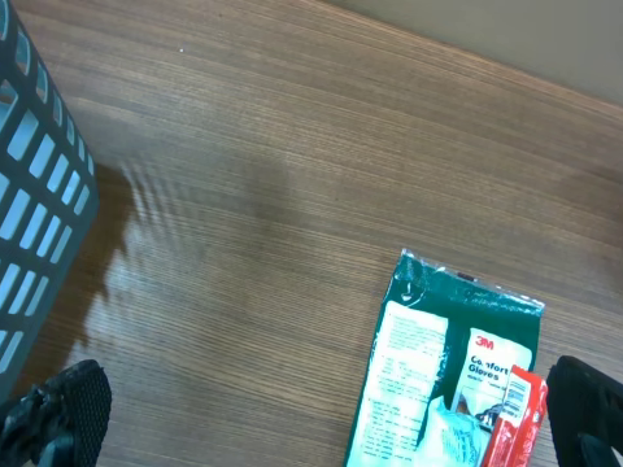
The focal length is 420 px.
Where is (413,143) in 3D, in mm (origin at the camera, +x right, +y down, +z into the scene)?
(98, -86, 400)

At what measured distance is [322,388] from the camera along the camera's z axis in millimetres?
327

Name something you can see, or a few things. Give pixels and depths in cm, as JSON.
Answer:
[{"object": "glove packet", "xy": [452, 370], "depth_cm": 32.4}]

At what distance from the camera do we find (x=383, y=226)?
37.2 cm

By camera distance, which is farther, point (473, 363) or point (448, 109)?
point (448, 109)

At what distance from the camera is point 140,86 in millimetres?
389

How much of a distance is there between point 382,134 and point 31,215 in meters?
0.287

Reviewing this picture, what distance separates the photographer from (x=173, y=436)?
307 mm

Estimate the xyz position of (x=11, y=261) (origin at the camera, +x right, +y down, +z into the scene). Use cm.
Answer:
(-16.4, 1.5, 23.6)

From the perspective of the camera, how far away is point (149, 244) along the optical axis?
0.347 metres

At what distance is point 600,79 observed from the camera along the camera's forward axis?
1.389 ft

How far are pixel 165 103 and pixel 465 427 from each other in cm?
36.9

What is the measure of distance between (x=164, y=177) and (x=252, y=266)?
0.358 ft

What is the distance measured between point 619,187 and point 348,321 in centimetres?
31.3

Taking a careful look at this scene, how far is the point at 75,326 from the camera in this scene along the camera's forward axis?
32.3cm

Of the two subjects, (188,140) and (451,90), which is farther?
(451,90)

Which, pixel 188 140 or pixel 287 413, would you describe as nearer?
pixel 287 413

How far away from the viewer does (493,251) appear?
14.79 inches
